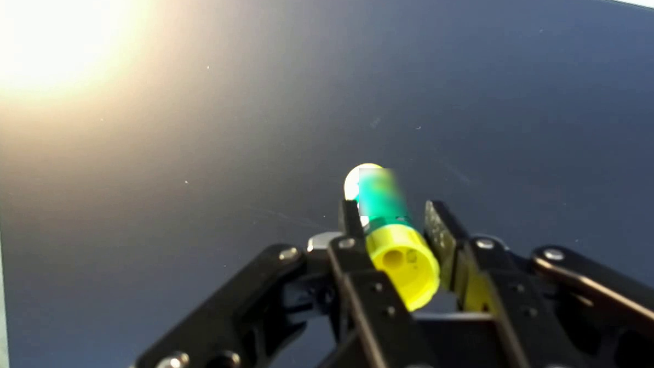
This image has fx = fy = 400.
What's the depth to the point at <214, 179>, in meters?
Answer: The depth is 0.392 meters.
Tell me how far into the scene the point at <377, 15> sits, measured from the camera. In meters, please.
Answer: It's roughly 0.336 meters from the lens.
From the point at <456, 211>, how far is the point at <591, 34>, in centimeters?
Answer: It's about 18.3 centimeters.
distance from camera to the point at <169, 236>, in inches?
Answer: Approximately 16.4 inches.
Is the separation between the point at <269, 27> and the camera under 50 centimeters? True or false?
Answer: true
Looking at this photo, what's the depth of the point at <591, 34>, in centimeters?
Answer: About 32.8 centimeters from the camera.
